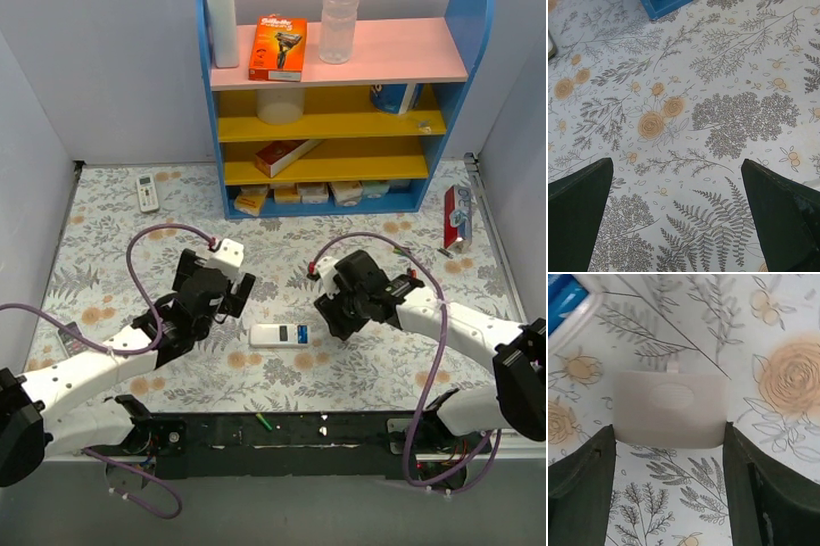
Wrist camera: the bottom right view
Along the viewing direction, how far away is the small white battery cover near (670, 409), in millimeters?

147

Does the small white battery cover near (670, 409) have a width larger than 70 millimeters? True or false?

False

The small white battery cover near (670, 409) length, in millimeters?

51

